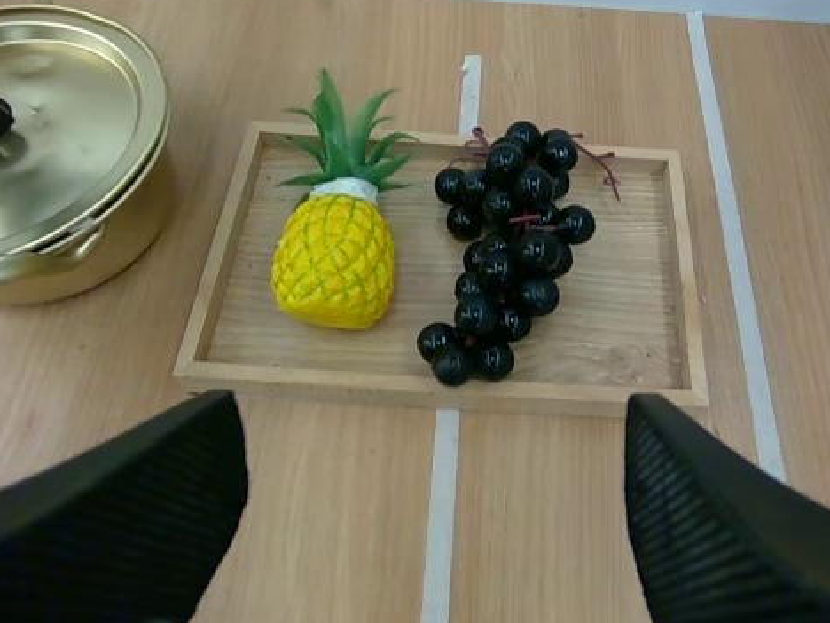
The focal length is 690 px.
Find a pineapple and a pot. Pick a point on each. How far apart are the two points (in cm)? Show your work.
Pineapple: at (332, 274), depth: about 31.9 cm
Pot: at (55, 174), depth: about 32.6 cm
Offset across the image: about 14.3 cm
Depth offset = 32.6 - 31.9 = 0.7 cm
Total distance = sqrt(offset across the image^2 + depth offset^2) = sqrt(14.3^2 + 0.7^2) = 14.3 cm
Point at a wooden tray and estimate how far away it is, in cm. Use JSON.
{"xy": [623, 334], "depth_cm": 37.1}
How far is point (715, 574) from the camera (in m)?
0.07
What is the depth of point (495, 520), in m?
0.33
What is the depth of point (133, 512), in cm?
8.3
